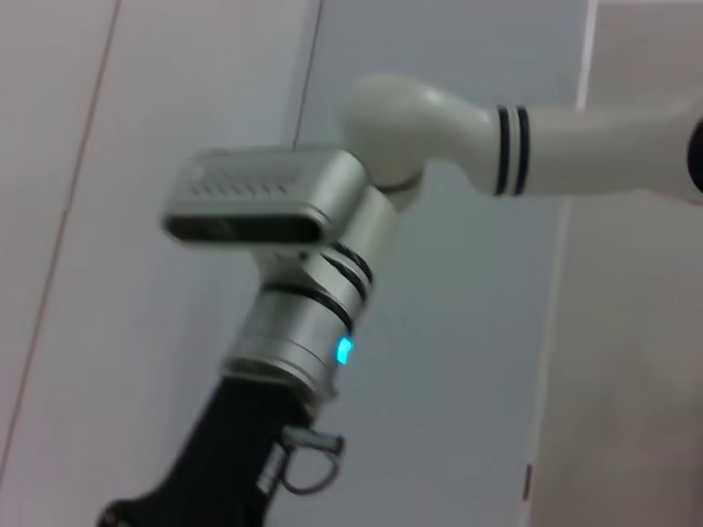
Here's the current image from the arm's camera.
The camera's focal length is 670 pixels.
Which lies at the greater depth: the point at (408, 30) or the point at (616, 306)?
The point at (616, 306).
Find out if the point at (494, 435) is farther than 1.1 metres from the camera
No.
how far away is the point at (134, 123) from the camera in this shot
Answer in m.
Around 0.669 metres.
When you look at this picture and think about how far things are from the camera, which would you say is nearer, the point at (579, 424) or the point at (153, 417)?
The point at (153, 417).
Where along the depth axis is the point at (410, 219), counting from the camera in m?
Around 0.900 metres.
